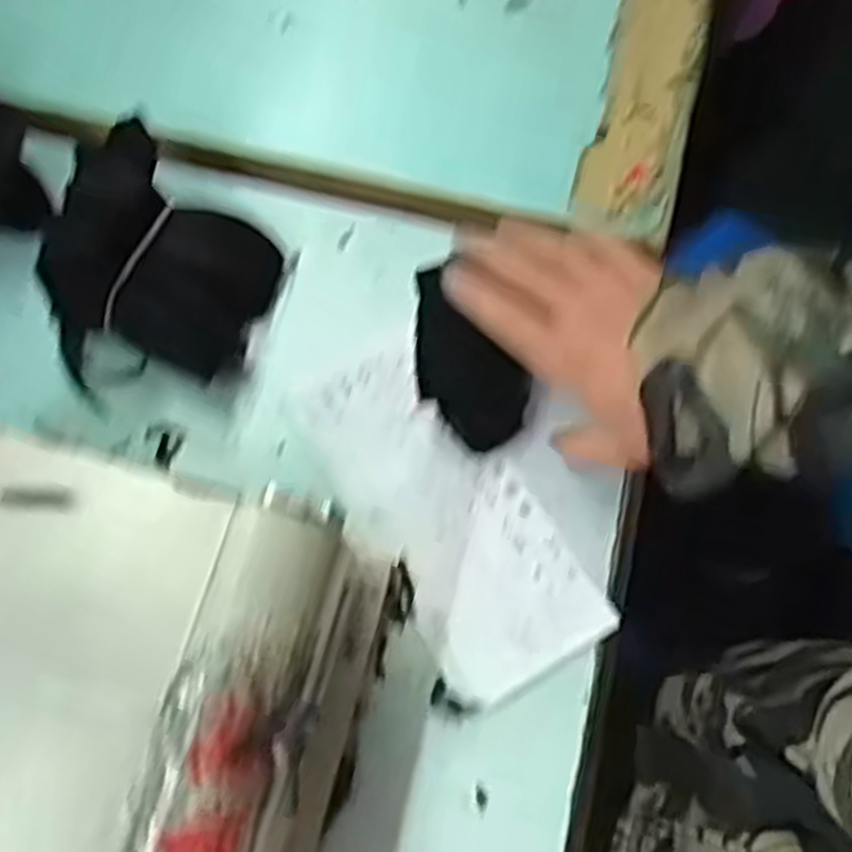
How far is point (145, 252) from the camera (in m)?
0.490
